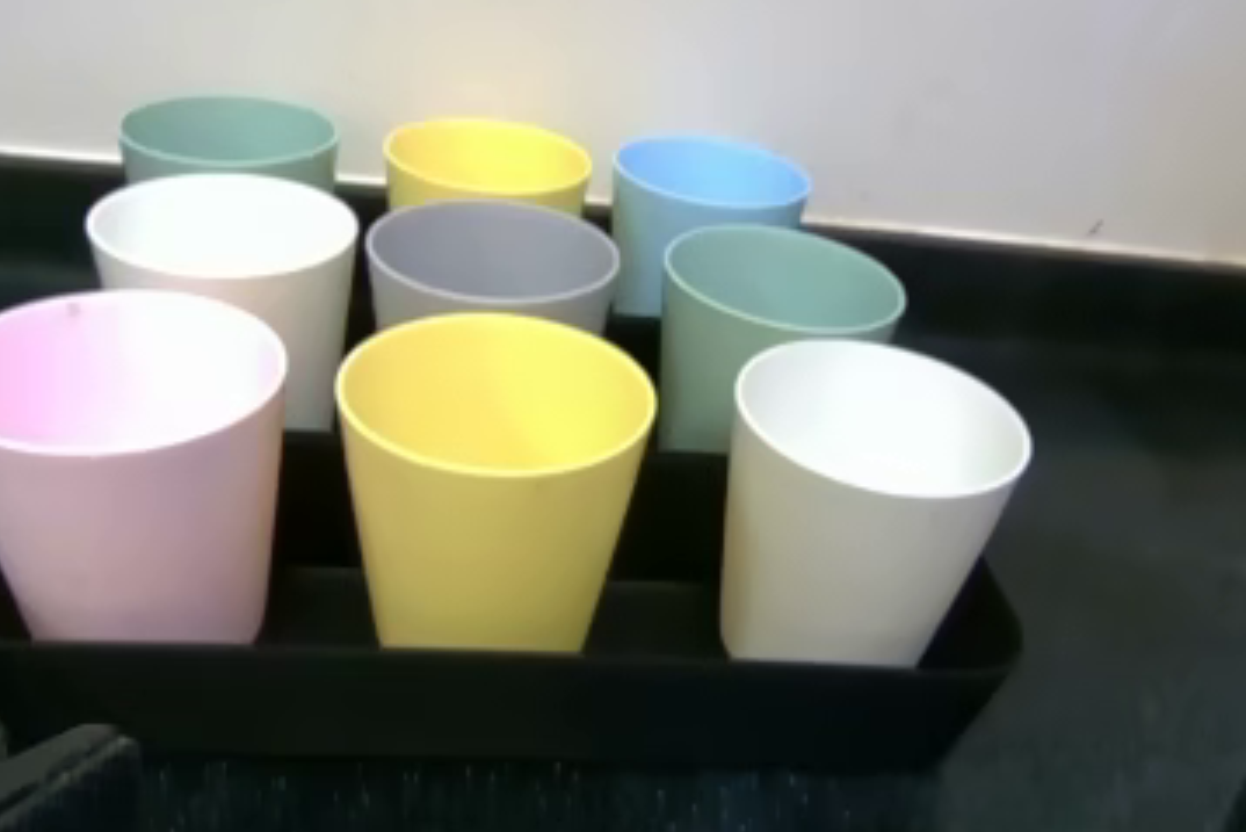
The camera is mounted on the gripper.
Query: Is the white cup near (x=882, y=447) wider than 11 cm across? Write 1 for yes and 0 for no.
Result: 0
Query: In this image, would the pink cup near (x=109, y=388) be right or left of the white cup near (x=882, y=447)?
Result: left
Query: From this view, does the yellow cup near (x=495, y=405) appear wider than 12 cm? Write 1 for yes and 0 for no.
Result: 0
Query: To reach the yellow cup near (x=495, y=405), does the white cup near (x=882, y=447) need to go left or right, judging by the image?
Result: left
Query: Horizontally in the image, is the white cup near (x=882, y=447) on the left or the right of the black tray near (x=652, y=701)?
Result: right
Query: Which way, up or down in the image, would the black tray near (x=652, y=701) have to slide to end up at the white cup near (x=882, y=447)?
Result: up
